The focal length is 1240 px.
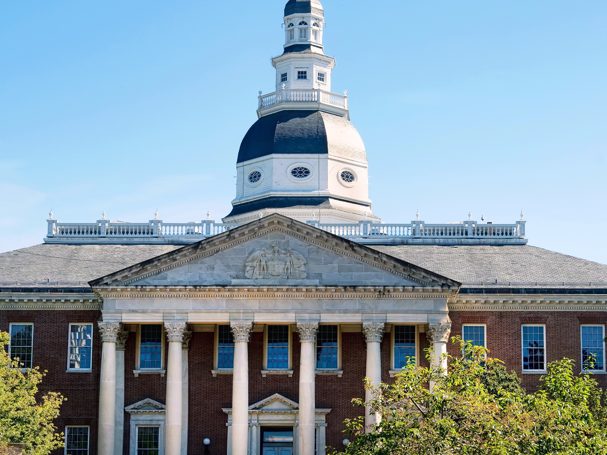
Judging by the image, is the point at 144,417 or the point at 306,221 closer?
the point at 144,417

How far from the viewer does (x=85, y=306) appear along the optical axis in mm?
58801

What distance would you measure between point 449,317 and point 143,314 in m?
14.4

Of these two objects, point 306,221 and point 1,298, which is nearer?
point 1,298

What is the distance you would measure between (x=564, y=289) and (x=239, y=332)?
15439 millimetres

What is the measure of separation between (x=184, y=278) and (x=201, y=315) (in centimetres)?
188

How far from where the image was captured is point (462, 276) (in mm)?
59564

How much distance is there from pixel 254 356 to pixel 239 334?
2.83m

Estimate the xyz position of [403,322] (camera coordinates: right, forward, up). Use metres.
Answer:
(4.57, 56.42, -4.37)

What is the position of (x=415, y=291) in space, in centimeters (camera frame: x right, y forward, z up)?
(510, 5616, -290)

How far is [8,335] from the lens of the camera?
167 ft

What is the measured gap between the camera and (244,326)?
5616 cm

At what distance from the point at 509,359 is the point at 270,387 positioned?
1148 cm

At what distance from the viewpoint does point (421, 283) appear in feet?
184

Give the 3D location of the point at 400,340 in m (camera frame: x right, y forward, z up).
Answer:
(4.62, 58.49, -5.36)

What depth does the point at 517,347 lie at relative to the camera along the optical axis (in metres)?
58.5

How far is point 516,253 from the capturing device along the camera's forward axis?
63202 millimetres

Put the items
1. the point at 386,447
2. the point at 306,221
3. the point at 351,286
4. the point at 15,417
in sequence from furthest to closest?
the point at 306,221, the point at 351,286, the point at 15,417, the point at 386,447

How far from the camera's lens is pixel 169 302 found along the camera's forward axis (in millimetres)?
56518

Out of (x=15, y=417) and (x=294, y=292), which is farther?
(x=294, y=292)

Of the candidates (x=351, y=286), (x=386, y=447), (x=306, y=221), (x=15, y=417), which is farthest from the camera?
(x=306, y=221)

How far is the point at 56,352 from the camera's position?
58.7 meters

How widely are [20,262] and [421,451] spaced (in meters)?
45.2
